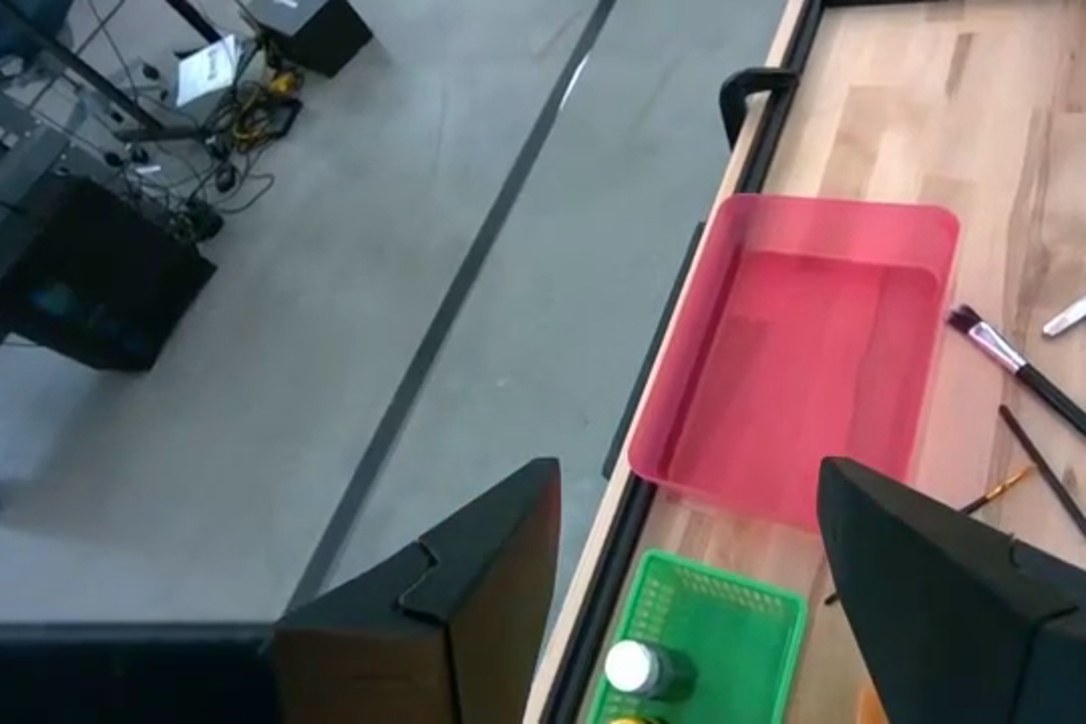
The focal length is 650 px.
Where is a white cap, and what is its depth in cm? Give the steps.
Pixel: (630, 660)
Edge pixels: (606, 666), (656, 666)
Size in the image = 656 - 606 = 50 px
Actual size ≈ 2.9 cm
Distance from the camera = focal length × actual size / size in the image = 650 × 2.9 / 50 = 37.7 cm
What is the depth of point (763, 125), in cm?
64.5
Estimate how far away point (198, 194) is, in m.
2.662
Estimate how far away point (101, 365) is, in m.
2.204
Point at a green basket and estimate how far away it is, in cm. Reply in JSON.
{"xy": [729, 620], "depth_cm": 45.9}
